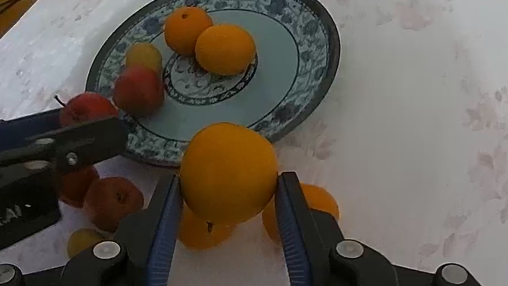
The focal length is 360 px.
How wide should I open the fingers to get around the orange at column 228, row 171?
1.2 in
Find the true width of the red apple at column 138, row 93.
1.3 in
